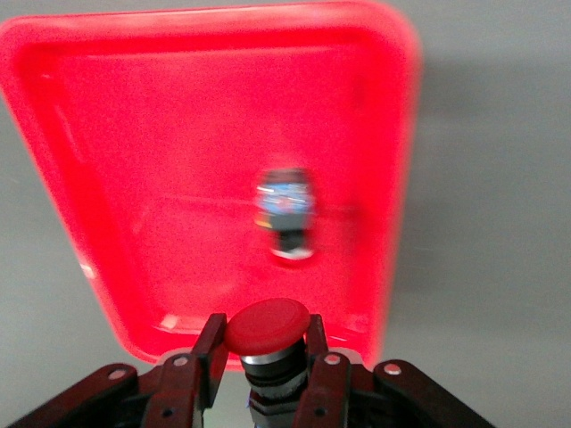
From the lens, the surface at (78, 111) is about 25.9 cm away.
Relative to the camera, the surface at (333, 404) sits at a depth of 8.7 cm.
From the red button at (266, 326) to the surface at (207, 185) it is 17.0 cm.
The surface at (543, 242) is farther from the camera than the red button at (266, 326) by 14.5 cm.
Measured in 3D, the distance from the surface at (333, 404) to the surface at (395, 414) is 2.8 cm.
Of the surface at (395, 414) and the surface at (1, 172), the one with the larger depth is the surface at (1, 172).
Straight-line distance, the surface at (78, 111) to the surface at (460, 179): 29.6 cm.
